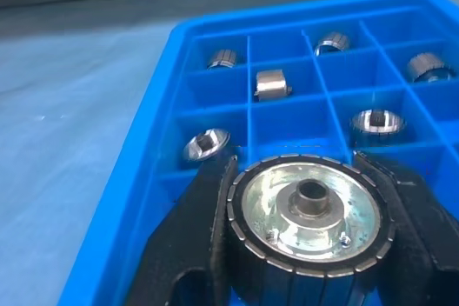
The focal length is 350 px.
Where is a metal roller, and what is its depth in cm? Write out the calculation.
Position in the image: (312, 228)
Opposite edges: (229, 244), (390, 244)
Apparent size = 390 − 229 = 161 px
Actual size ≈ 3.1 cm
Distance from the camera = focal length × actual size ÷ apparent size = 350 × 3.1 ÷ 161 = 6.7 cm
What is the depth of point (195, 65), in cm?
28.4
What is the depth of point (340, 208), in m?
0.072
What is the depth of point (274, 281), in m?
0.064
